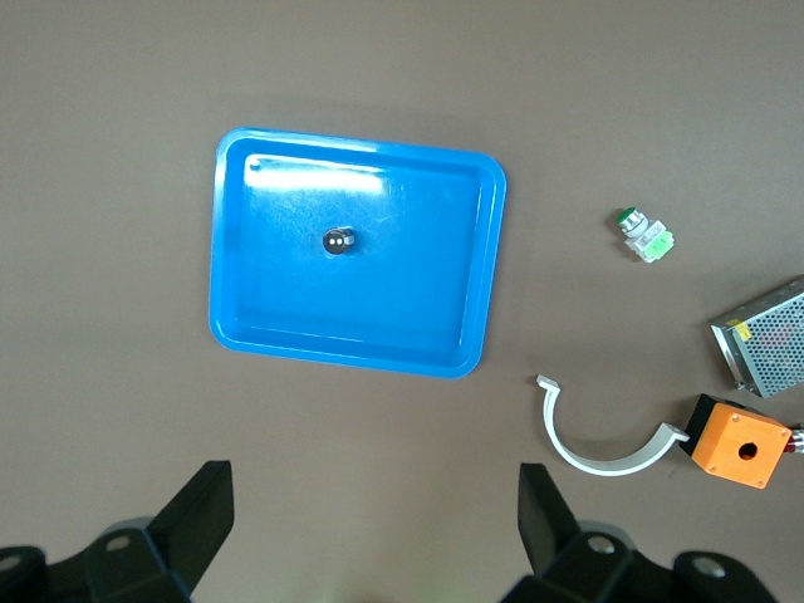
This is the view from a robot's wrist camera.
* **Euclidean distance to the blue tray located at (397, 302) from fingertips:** 44.6 cm.
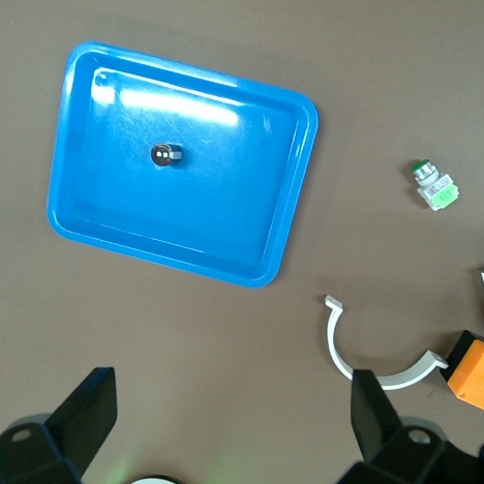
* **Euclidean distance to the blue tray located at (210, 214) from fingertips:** 41.9 cm.
